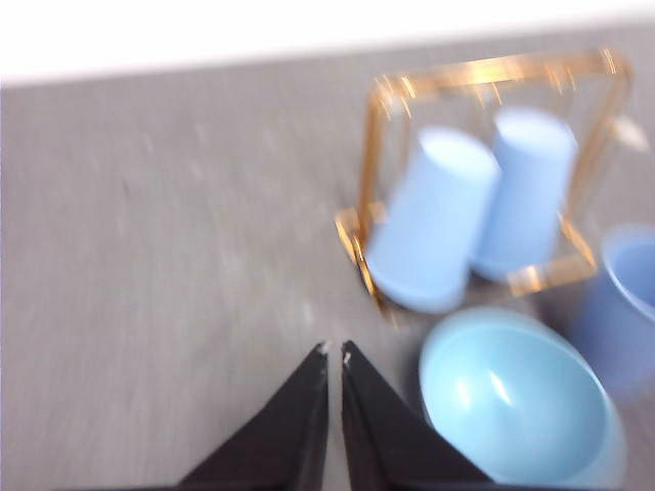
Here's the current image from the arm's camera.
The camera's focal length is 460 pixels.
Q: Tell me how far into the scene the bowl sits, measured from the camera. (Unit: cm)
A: 34.3 centimetres.
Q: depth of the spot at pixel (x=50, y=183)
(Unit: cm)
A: 51.3 centimetres.
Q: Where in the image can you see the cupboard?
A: There isn't a cupboard in this view.
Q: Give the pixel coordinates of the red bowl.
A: I can't find the red bowl in this picture.
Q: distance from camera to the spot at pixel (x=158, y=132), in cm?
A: 59.0 centimetres.
